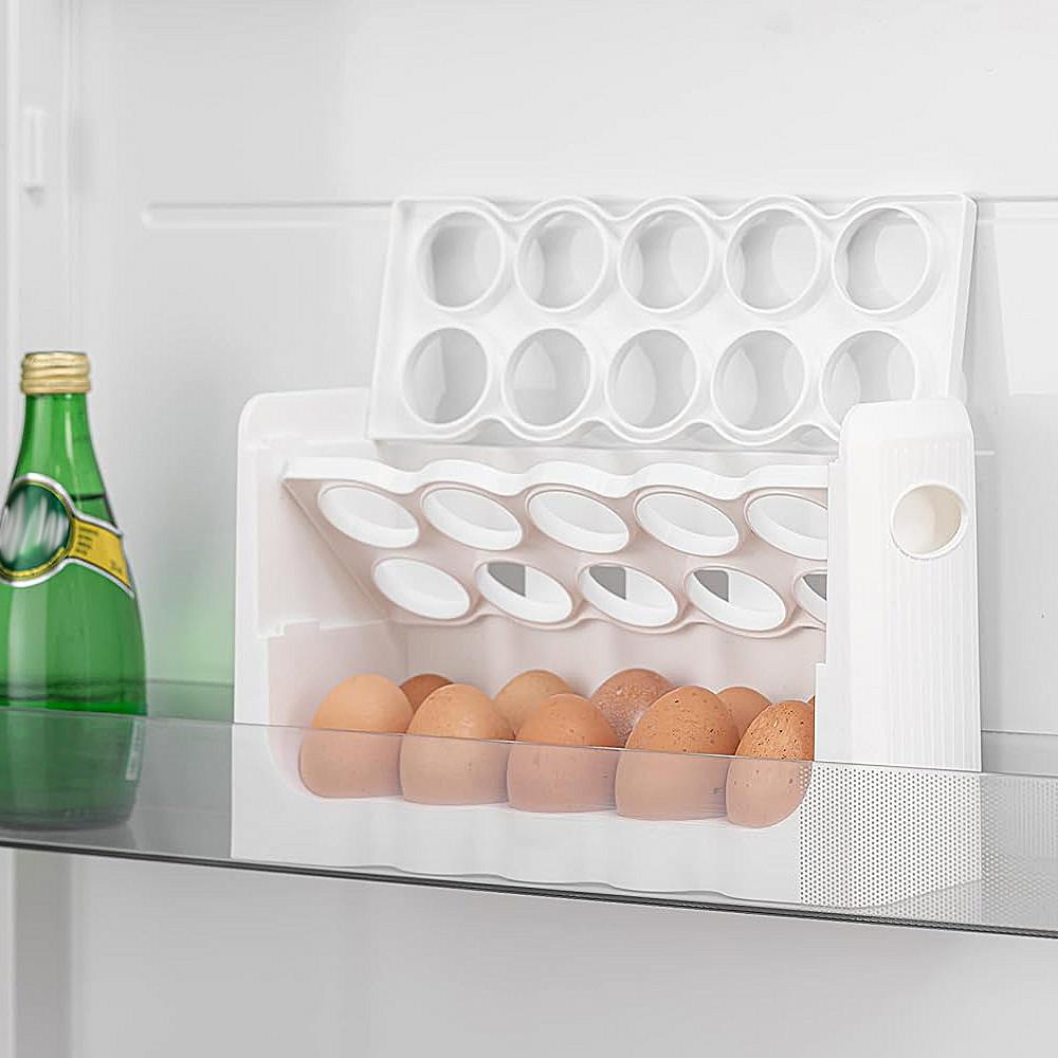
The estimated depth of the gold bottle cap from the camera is 117.9 cm.
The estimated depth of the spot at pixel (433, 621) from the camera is 119.1 cm.
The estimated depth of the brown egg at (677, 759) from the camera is 102.4 cm.
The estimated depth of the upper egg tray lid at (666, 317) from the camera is 115.0 cm.
